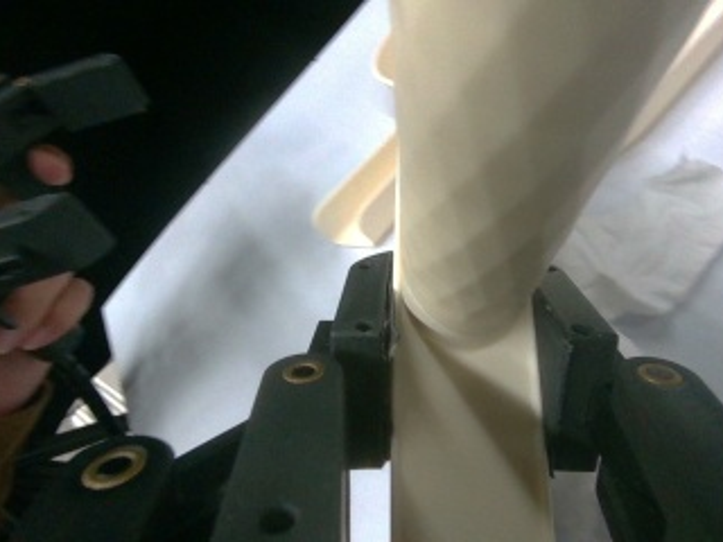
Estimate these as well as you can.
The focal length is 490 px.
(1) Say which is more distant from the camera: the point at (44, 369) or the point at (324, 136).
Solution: point at (324, 136)
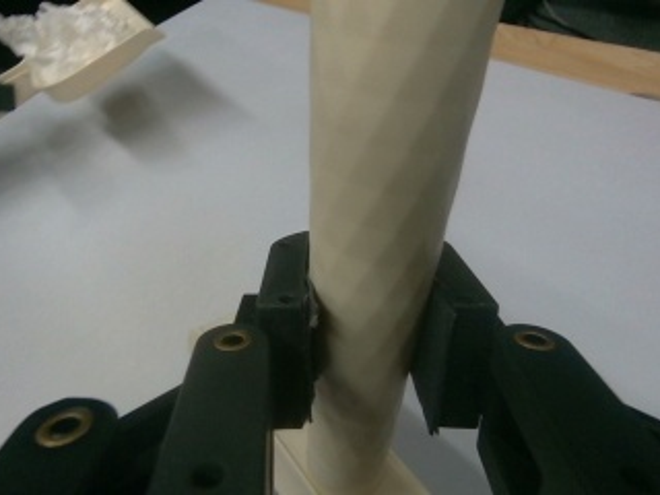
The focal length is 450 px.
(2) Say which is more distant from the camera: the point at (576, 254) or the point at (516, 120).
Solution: point at (516, 120)
